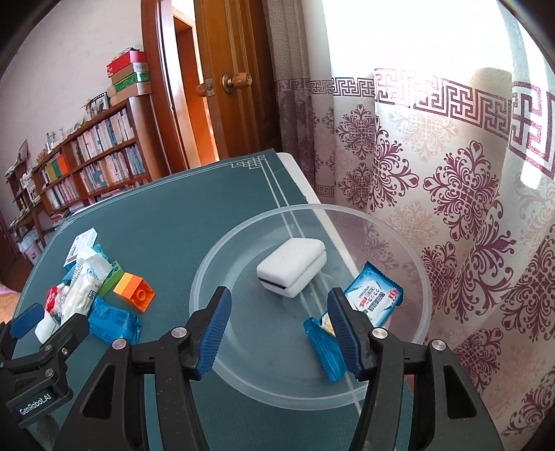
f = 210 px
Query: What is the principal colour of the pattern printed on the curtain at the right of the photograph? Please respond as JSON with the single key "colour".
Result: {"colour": "purple"}
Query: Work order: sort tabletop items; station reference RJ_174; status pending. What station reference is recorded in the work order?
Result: The station reference recorded in the work order is RJ_174.
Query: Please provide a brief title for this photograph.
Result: Robotic Gripper Above a Bowl
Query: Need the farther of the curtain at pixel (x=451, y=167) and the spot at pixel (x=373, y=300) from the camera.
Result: The curtain
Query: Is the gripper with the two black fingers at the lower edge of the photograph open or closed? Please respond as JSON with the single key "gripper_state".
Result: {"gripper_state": "open"}
